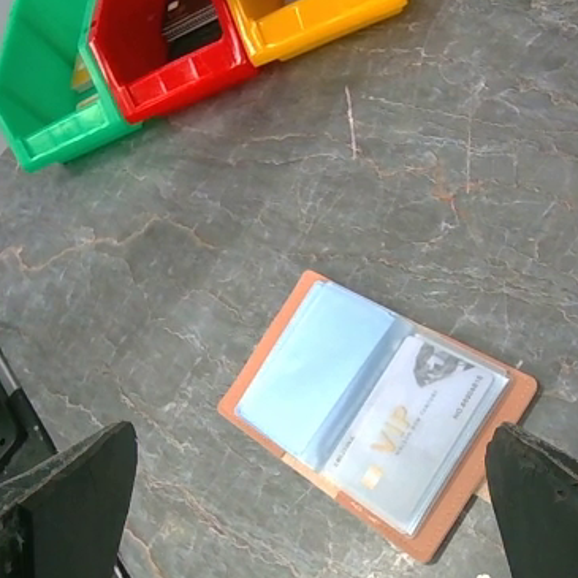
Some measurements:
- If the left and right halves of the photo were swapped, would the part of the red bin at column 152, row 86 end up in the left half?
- no
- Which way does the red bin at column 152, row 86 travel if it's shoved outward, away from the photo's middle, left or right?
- left
